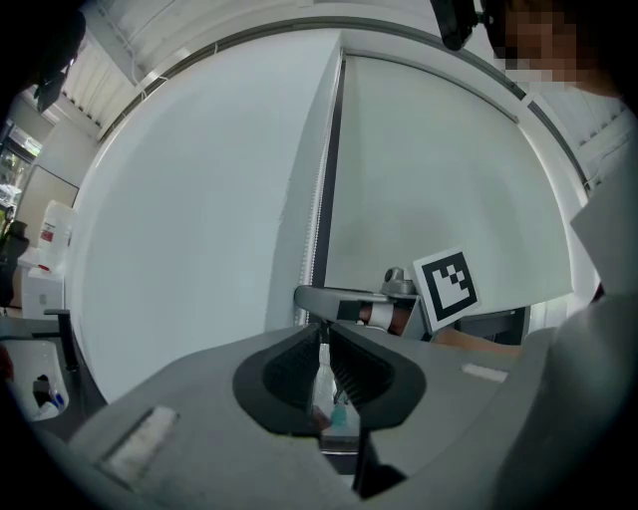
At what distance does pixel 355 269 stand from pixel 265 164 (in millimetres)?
224

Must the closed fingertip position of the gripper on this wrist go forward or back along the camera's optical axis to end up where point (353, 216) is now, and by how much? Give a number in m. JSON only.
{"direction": "forward", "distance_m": 0.186}

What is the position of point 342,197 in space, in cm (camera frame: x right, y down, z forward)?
(4.7, -11.6, 30.5)

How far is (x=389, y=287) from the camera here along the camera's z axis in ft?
0.47

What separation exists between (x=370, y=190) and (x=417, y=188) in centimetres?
11.9

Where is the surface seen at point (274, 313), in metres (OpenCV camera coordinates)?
(-0.036, 0.048, 0.111)

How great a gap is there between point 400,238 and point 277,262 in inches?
10.30

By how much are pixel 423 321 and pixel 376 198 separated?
25.9 cm

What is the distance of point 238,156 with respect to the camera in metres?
0.12

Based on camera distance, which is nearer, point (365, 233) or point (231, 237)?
point (231, 237)

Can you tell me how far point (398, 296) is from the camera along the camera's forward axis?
131 millimetres

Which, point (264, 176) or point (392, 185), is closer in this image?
point (264, 176)

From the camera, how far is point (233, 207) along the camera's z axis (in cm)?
10.8

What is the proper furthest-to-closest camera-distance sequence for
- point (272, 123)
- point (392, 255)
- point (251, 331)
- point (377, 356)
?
1. point (392, 255)
2. point (272, 123)
3. point (251, 331)
4. point (377, 356)

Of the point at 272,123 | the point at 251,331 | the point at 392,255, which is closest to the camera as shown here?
the point at 251,331

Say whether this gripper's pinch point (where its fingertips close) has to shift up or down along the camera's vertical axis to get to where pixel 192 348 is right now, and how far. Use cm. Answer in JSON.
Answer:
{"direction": "down", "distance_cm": 2.4}

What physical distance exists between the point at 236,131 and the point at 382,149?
347 millimetres

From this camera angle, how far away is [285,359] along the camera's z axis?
68mm

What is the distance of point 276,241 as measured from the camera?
4.05 inches

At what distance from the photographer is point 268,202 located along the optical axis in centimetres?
10.8

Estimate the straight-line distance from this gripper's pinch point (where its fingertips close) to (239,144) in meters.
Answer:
0.19

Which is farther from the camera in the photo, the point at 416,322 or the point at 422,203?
the point at 422,203

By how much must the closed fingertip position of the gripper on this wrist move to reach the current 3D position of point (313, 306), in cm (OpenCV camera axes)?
(-1.6, 0.6, 5.1)

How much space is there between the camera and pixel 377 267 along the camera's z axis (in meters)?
0.27

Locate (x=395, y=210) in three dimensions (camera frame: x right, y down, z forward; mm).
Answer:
(159, -89, 294)

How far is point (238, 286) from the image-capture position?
9.6 centimetres
